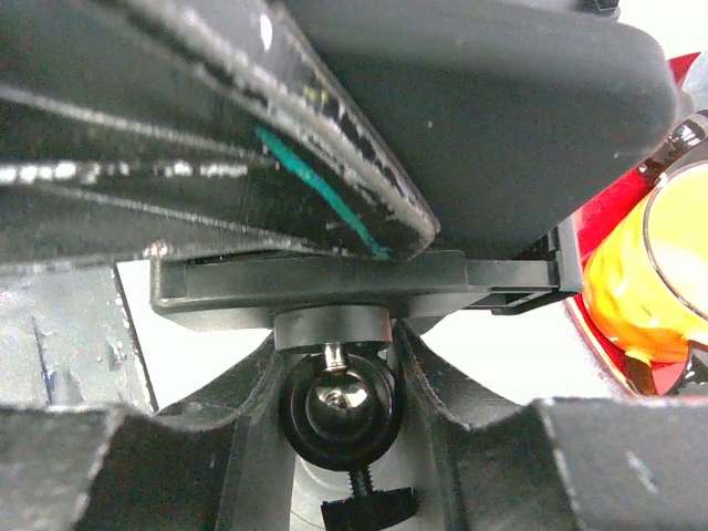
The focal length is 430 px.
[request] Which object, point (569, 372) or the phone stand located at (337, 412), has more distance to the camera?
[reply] point (569, 372)
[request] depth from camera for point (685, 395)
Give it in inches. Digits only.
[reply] 7.3
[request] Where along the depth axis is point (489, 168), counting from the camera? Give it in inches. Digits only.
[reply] 2.7
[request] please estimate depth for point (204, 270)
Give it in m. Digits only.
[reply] 0.084
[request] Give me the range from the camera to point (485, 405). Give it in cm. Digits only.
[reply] 7.5
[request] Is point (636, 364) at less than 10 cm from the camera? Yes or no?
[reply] no
